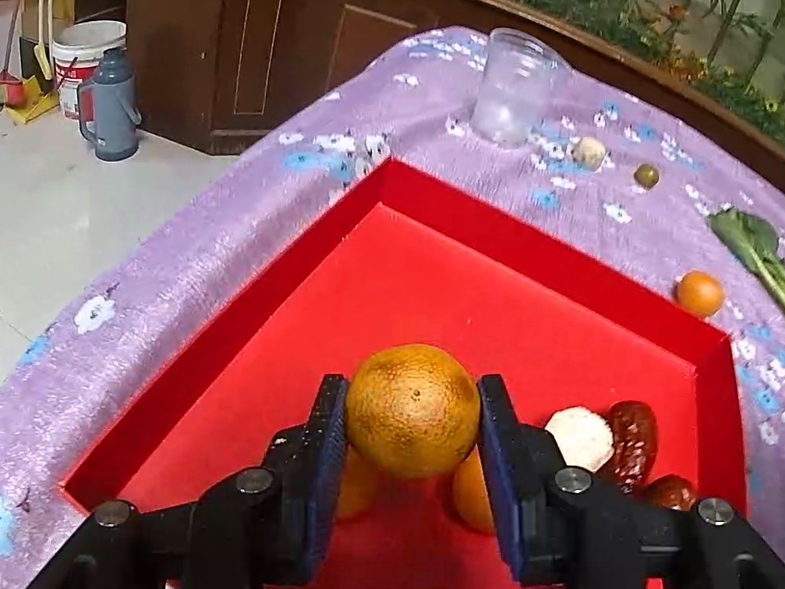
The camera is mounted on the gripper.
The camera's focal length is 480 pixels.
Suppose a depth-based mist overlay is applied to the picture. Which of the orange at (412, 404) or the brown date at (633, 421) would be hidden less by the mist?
the orange
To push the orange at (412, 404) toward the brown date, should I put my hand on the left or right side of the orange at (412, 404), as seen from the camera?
left
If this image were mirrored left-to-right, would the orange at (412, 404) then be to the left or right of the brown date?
right
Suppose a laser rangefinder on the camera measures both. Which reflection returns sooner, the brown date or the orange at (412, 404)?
the orange
